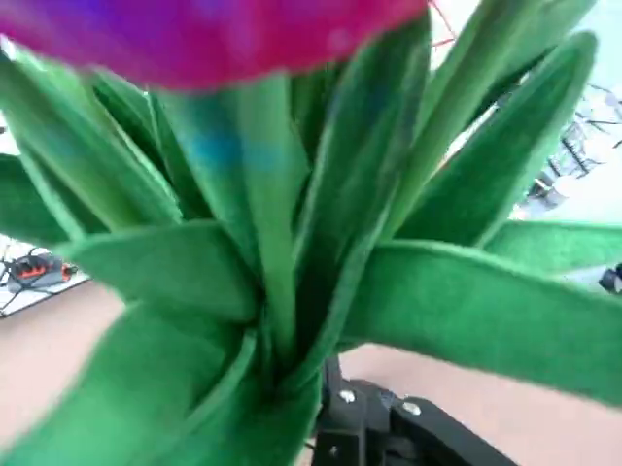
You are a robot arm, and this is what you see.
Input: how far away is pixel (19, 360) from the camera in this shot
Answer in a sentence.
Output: In camera coordinates, pixel (19, 360) has a depth of 64.3 cm.
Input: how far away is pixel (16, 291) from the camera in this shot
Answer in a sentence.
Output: In camera coordinates, pixel (16, 291) has a depth of 67.8 cm.
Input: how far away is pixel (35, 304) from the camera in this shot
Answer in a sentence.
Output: In camera coordinates, pixel (35, 304) has a depth of 67.5 cm.
